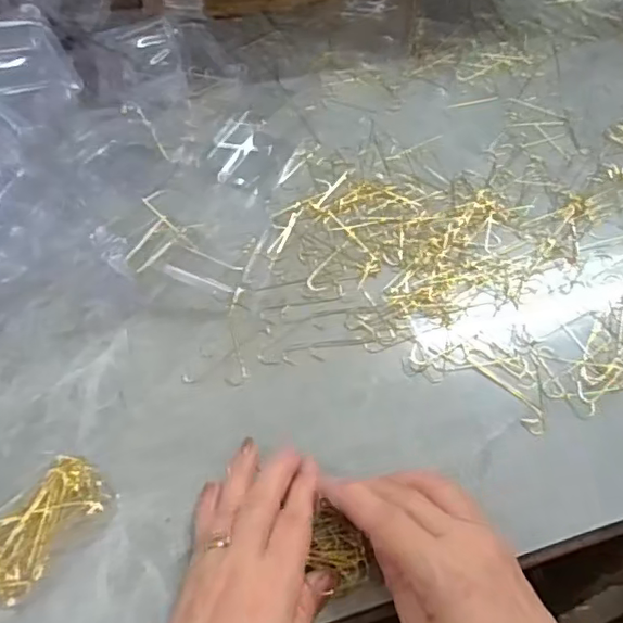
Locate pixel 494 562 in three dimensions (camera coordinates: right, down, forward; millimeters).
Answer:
(88, 117, 311)

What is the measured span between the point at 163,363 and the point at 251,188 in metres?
0.164

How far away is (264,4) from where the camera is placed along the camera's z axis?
65.3 cm

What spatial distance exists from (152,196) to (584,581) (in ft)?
1.818

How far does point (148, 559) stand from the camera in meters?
0.374

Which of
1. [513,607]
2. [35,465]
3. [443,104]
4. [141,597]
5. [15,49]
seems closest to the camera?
[513,607]

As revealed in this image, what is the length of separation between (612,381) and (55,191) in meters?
0.430

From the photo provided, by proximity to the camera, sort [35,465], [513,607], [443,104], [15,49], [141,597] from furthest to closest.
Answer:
1. [443,104]
2. [15,49]
3. [35,465]
4. [141,597]
5. [513,607]

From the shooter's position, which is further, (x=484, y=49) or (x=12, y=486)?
(x=484, y=49)

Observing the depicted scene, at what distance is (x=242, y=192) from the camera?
513 mm

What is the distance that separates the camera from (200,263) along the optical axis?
1.549 feet

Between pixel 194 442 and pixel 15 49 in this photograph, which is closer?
pixel 194 442

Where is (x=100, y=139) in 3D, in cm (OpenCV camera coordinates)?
(-17.0, -14.2, 51.2)

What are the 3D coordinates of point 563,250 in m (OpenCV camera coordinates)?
(0.200, -0.050, 0.478)

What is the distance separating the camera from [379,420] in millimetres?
408

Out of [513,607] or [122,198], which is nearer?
[513,607]

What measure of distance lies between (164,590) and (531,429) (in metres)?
0.233

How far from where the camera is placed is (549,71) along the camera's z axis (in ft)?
1.995

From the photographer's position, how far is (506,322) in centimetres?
44.5

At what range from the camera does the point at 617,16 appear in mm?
644

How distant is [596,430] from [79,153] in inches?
17.00

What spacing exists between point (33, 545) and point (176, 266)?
19.4 centimetres

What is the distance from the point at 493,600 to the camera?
11.84 inches
